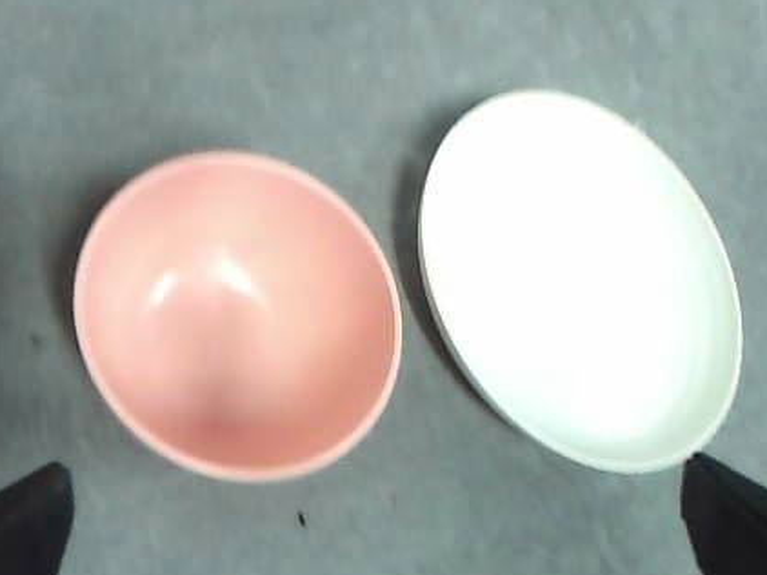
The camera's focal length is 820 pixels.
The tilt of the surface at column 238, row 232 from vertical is 28 deg.
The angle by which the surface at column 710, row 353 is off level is 31 deg.
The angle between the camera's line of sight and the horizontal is 56 deg.
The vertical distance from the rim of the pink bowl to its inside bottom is 0.05 m.
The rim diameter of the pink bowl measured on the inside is 0.11 m.
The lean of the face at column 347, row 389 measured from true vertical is 30 deg.
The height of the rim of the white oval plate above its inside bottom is 0.02 m.
